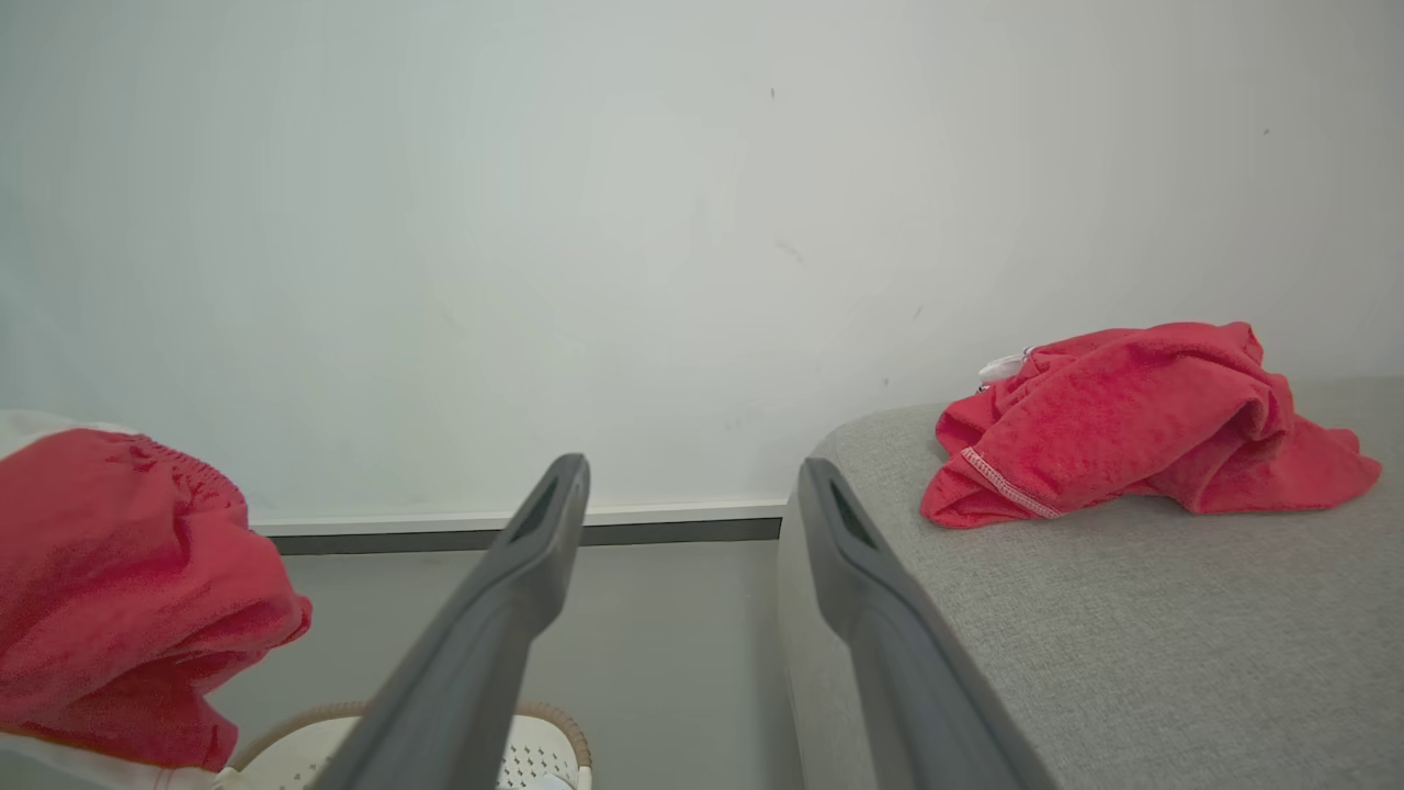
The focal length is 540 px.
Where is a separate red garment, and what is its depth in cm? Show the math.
Pixel: (1138, 409)
Endpoints: (1142, 330), (1150, 494)
Span in the image = √((1150 - 1142)² + (494 - 330)²) = 164 px
Actual span ≈ 8.6 cm
Depth = focal length × actual span / span in the image = 540 × 8.6 / 164 = 28.3 cm
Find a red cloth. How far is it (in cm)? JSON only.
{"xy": [148, 601], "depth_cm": 17.7}
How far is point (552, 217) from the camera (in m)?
0.615
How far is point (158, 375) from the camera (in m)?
0.714
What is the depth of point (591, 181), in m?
0.596
